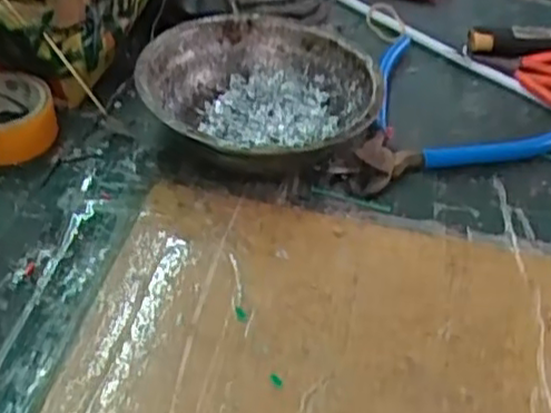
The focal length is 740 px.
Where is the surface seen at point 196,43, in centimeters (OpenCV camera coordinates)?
(-4.5, -9.3, 42.4)

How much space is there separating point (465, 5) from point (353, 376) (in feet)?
1.11

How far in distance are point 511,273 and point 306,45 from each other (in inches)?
6.97

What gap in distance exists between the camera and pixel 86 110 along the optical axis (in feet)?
1.36

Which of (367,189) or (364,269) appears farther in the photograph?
(367,189)

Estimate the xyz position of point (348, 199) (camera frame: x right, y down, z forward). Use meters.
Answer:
(0.038, -0.003, 0.379)

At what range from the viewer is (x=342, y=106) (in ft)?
1.36

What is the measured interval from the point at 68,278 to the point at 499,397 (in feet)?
0.63

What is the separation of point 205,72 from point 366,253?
153 millimetres

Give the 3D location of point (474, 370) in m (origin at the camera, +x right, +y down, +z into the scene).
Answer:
(0.083, 0.068, 0.307)

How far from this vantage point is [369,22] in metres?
0.52

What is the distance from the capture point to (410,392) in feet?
0.97

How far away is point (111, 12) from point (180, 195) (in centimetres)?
11.7

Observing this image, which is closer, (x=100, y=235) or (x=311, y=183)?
(x=100, y=235)

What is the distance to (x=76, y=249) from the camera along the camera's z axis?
1.122ft

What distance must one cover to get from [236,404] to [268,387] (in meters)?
0.01

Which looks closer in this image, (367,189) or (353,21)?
(367,189)

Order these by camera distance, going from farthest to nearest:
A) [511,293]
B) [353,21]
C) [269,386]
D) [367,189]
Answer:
1. [353,21]
2. [367,189]
3. [511,293]
4. [269,386]

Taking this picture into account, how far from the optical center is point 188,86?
1.394ft

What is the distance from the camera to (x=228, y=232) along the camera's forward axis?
1.170ft

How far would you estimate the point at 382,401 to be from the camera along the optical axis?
290 millimetres

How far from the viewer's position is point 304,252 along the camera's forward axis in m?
0.35

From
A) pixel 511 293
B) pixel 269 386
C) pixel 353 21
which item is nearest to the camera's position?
pixel 269 386
